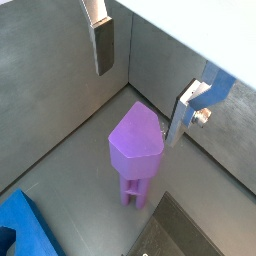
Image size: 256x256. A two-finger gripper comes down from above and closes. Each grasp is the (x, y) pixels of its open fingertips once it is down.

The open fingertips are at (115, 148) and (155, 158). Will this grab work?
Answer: No

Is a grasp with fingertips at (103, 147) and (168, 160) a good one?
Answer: Yes

